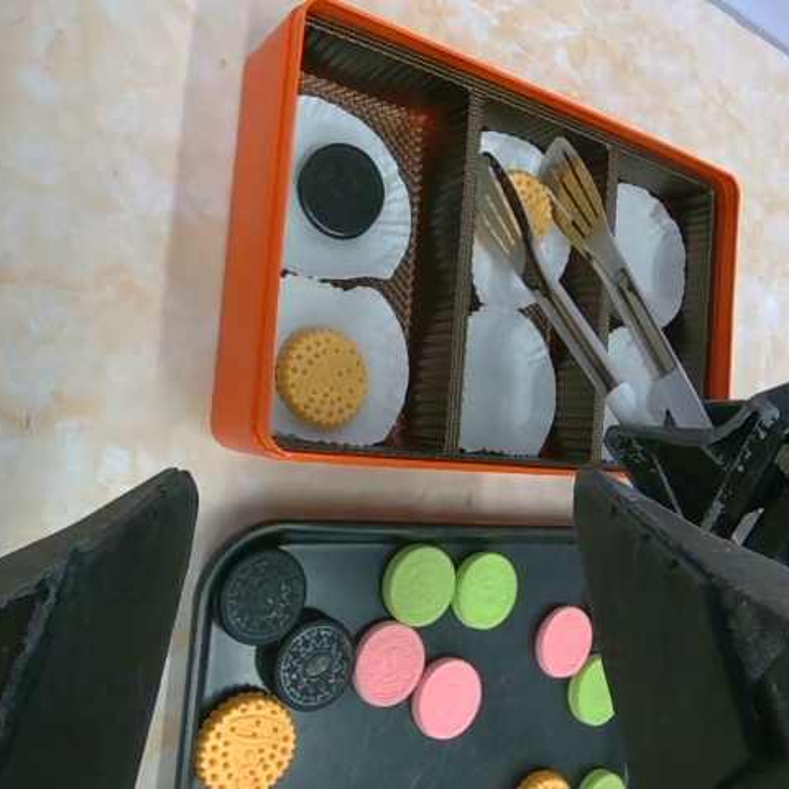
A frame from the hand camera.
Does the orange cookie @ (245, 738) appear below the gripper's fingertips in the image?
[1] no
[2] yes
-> [2]
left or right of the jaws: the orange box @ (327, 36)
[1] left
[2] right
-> [1]
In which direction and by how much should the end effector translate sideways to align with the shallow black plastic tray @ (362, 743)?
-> 10 mm left
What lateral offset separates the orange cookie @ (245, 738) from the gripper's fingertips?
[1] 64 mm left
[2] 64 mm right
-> [1]
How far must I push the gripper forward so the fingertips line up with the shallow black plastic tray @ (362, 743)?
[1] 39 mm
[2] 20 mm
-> [2]
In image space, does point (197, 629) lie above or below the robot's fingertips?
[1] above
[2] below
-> [2]
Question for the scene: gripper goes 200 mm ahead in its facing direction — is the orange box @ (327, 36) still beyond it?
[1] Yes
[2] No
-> [1]
